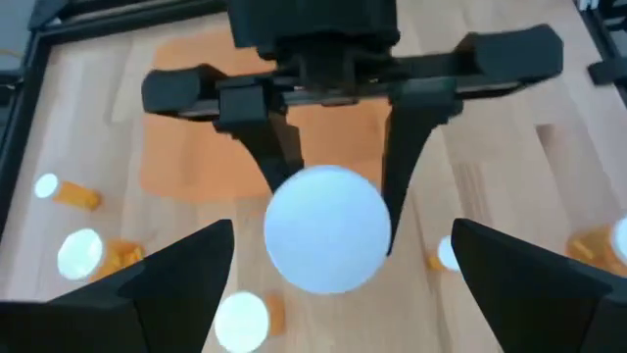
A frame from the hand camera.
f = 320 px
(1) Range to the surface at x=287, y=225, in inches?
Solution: Maybe 4.4 inches.
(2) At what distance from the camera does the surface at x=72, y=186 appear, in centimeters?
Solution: Estimated at 34.1 centimeters.
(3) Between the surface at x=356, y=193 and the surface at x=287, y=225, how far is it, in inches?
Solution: 1.0 inches or so.
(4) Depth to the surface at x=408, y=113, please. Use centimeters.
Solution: 12.9 centimeters or so.
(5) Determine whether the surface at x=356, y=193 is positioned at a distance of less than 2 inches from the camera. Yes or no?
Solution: no
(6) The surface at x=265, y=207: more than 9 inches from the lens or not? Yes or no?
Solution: yes
